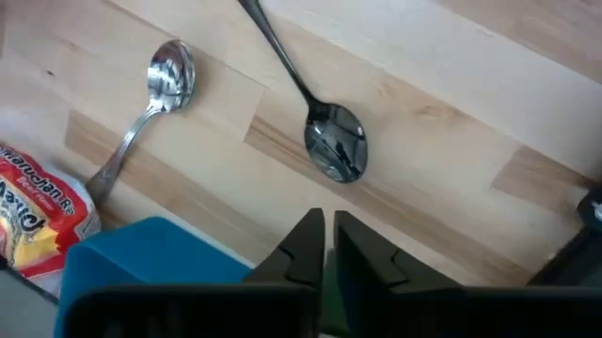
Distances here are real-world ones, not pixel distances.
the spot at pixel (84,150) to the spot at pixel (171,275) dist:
0.15 metres.
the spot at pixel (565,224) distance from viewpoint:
0.18 metres.
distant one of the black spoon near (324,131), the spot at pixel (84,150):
The spot at pixel (84,150).
